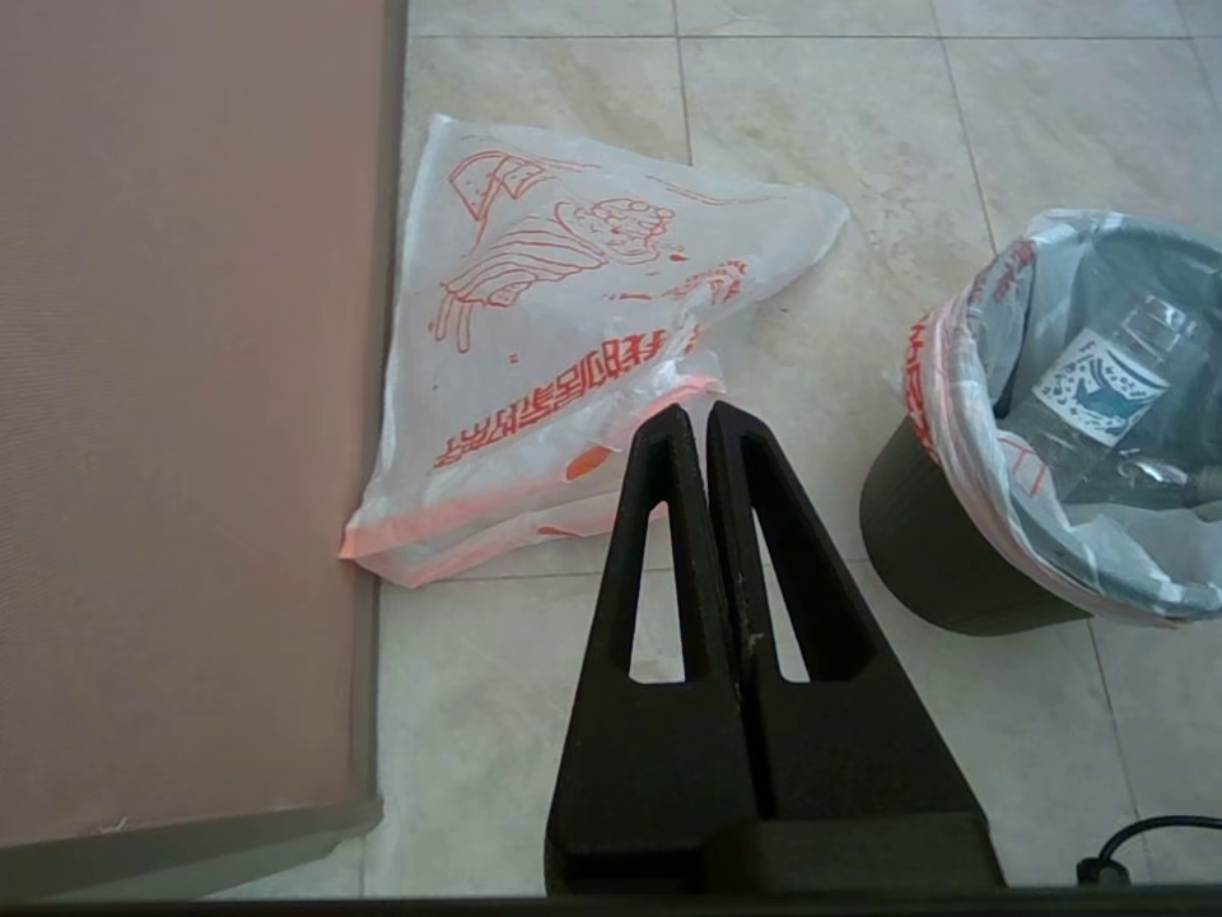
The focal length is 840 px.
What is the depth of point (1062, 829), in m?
0.668
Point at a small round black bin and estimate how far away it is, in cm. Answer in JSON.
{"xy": [937, 561], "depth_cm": 61.8}
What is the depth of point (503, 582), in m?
0.684
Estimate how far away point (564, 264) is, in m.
0.616
